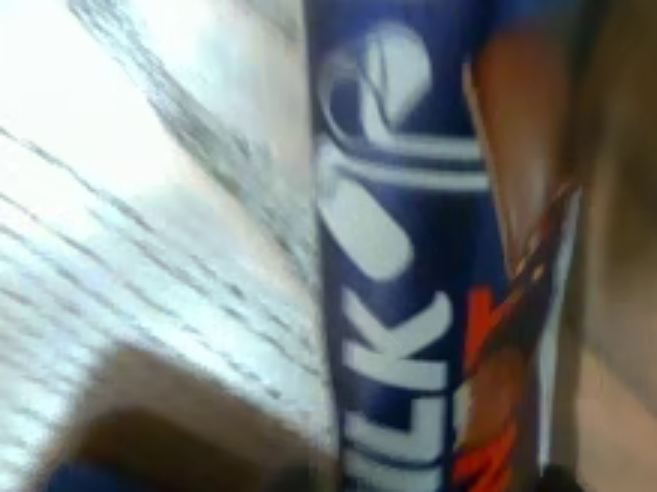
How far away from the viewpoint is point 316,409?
0.125m

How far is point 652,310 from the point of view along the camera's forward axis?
11.3 cm

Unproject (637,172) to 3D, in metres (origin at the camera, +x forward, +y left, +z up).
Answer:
(0.105, -0.034, 0.008)

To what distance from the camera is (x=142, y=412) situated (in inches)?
5.06

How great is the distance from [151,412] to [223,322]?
0.68 inches

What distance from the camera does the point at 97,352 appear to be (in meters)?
0.125

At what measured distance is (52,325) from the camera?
0.406 ft

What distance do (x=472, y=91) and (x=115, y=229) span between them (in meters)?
0.052

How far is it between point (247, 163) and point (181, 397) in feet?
0.111

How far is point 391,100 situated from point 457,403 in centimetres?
3.1

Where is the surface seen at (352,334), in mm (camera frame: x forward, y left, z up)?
(93, -2, -8)

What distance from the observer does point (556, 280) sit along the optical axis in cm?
11.0

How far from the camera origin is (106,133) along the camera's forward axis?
4.34 inches

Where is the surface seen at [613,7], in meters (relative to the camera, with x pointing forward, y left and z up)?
(0.097, -0.029, 0.024)

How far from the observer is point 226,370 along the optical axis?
0.124 m

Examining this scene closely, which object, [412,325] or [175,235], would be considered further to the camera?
[175,235]

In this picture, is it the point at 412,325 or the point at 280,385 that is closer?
the point at 412,325

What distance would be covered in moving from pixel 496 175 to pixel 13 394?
0.075 metres

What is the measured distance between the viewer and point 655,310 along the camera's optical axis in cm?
11.3
